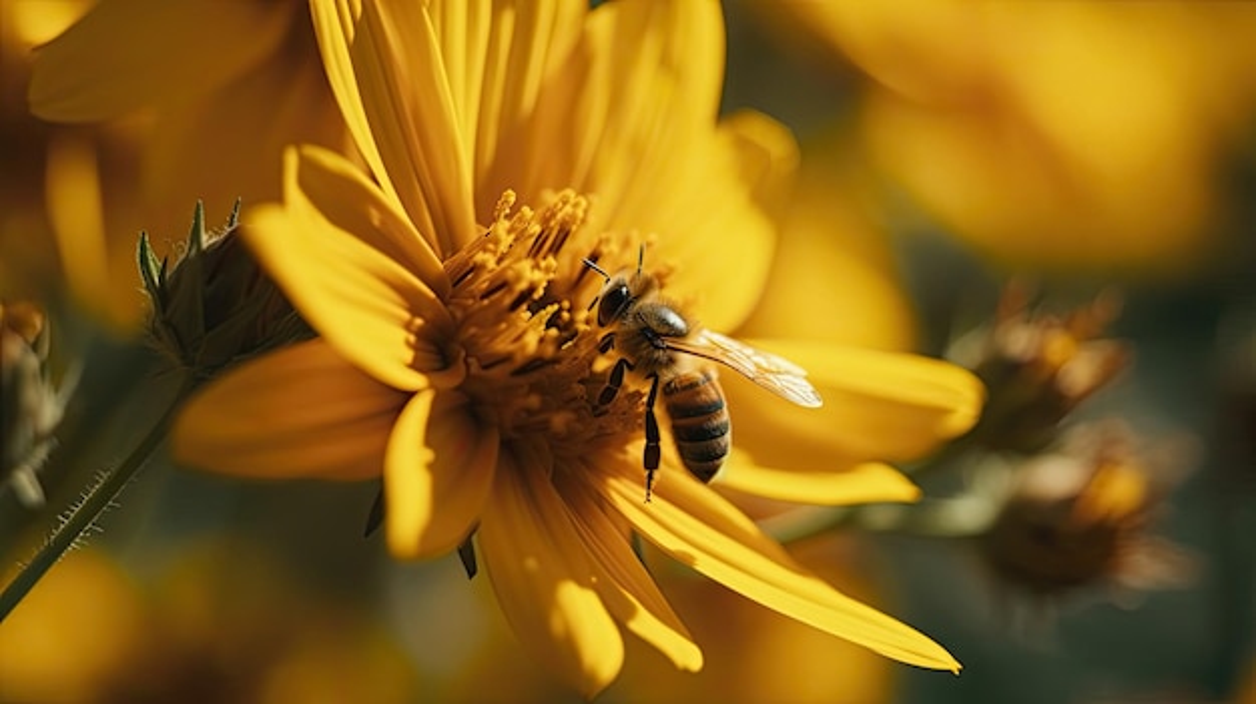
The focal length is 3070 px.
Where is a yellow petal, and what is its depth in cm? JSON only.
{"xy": [759, 564], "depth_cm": 17.3}
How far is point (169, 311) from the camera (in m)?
0.16
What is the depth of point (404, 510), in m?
0.15
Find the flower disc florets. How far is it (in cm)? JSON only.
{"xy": [536, 329], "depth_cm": 17.6}
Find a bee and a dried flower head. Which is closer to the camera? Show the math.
Bee: at (683, 370), depth ≈ 18.0 cm
Dried flower head: at (1086, 520), depth ≈ 21.5 cm
Comparison: 18.0 < 21.5
Answer: bee
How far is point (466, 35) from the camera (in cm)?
17.4
